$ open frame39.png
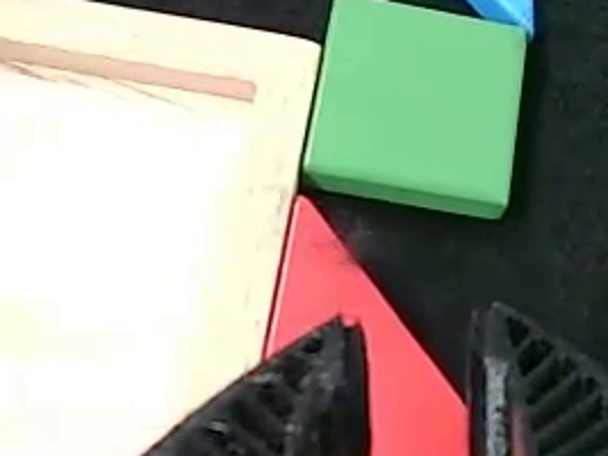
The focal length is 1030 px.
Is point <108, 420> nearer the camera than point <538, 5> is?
Yes
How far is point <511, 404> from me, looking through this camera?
122 millimetres
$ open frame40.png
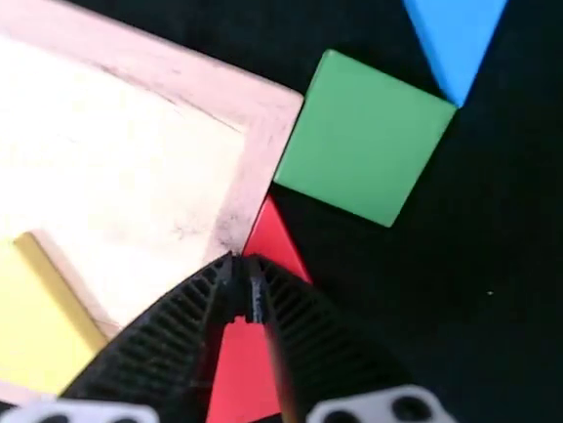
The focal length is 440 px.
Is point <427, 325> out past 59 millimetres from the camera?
Yes
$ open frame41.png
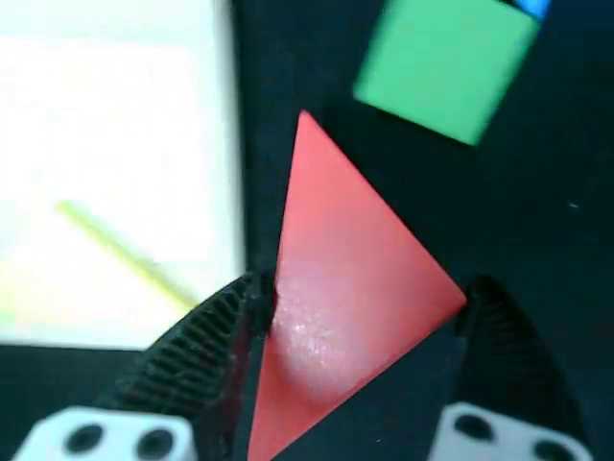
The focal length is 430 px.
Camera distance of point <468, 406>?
78 millimetres
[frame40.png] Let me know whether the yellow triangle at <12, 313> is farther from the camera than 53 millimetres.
Yes
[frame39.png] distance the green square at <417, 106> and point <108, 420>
72 millimetres
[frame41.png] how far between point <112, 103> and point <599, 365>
208 millimetres
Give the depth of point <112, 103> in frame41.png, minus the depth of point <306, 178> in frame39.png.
-41 millimetres
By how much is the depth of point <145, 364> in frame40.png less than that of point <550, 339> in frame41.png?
84 millimetres
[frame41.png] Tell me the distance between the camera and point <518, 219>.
152 millimetres
